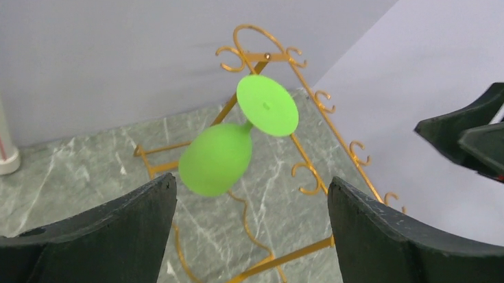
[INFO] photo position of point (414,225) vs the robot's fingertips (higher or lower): lower
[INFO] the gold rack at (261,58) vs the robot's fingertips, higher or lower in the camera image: higher
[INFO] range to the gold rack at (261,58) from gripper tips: 24.3 cm
